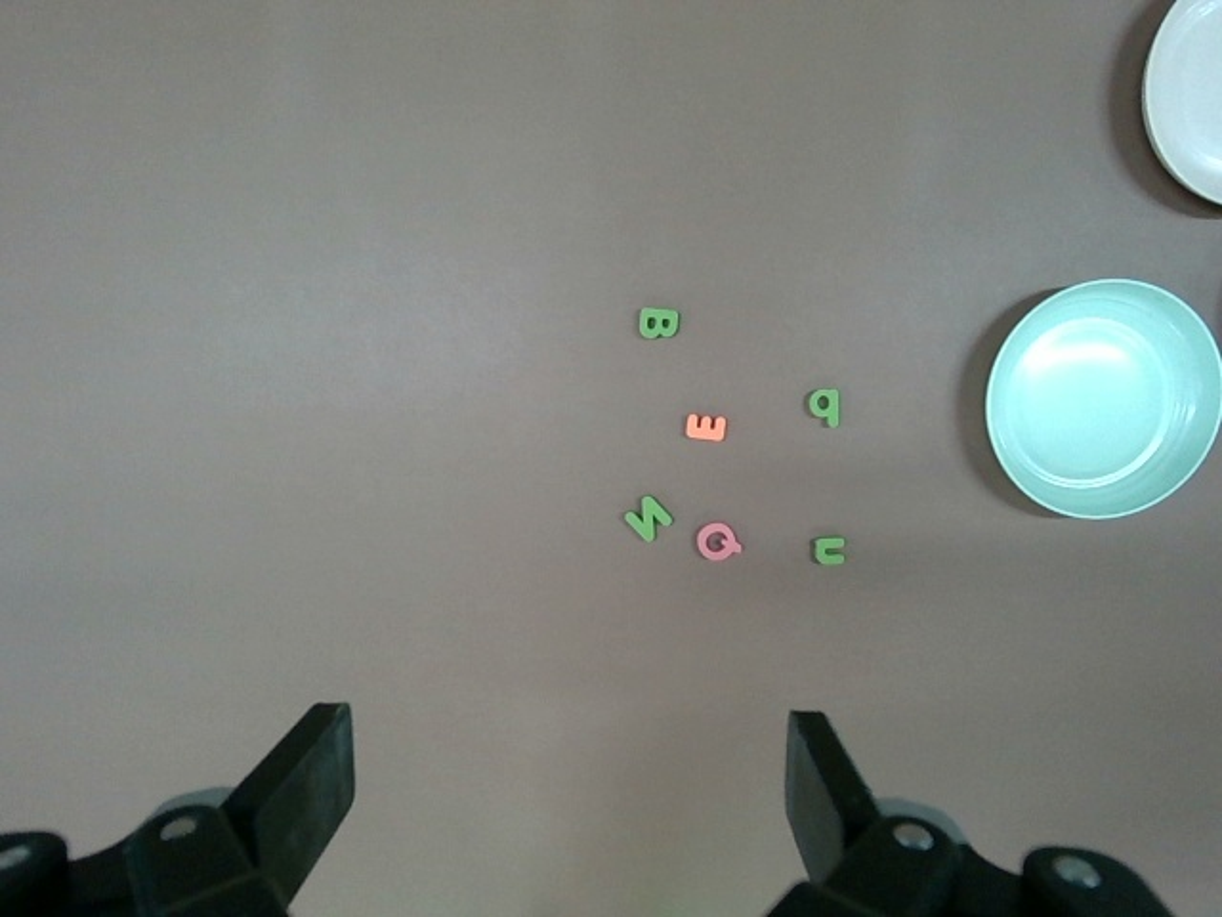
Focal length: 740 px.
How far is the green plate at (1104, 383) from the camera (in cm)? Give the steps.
Actual span ≈ 19.8 cm
Opposite edges: (1103, 279), (1103, 516)
Apparent span = 516 - 279 = 237 px
Depth = focal length × actual span / apparent span = 740 × 19.8 / 237 = 61.8 cm
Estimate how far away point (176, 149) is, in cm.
60.5
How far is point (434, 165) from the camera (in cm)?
60.7
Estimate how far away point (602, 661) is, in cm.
65.8
